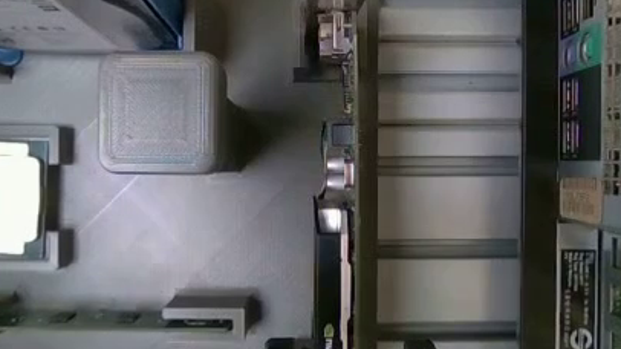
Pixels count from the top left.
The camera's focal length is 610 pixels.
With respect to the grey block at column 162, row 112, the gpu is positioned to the right in the frame.
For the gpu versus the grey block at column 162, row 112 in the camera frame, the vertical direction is down.
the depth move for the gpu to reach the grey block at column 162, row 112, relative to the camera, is closer
